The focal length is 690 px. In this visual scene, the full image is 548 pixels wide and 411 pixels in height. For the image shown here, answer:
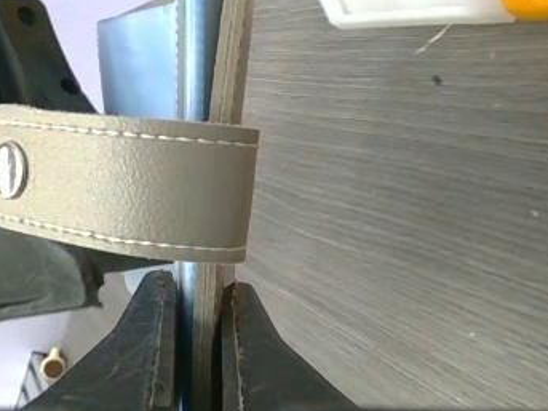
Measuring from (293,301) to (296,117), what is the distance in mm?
118

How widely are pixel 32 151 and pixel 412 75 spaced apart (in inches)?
10.66

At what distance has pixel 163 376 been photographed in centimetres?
8.9

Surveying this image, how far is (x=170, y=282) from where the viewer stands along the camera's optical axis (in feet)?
0.441

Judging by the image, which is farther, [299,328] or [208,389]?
[299,328]

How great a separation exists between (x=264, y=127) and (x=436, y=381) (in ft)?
0.753

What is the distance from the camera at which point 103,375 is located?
8.8 cm

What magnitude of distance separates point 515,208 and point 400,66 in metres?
0.113

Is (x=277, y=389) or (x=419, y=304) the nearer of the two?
(x=277, y=389)

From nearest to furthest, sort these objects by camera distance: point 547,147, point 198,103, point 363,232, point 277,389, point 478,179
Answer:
point 277,389, point 198,103, point 547,147, point 478,179, point 363,232

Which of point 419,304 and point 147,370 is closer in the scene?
point 147,370

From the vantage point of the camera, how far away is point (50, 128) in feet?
0.349

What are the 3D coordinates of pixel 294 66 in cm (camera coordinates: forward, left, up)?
(45.1, -1.2, 9.0)

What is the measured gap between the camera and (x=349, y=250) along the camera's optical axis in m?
0.358

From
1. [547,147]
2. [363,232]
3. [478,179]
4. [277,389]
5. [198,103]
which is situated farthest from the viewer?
[363,232]

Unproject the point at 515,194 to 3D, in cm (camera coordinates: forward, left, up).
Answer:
(28.1, -9.4, 0.4)

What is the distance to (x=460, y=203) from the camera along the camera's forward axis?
11.91 inches

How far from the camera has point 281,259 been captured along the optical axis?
0.409m

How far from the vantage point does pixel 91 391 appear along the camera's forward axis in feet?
0.270

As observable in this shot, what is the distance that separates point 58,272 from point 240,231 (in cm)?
7.3

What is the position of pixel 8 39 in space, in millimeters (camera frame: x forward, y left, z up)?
(220, 87, 54)

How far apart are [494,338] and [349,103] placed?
0.547 feet

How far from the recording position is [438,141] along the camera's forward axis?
32.5 centimetres
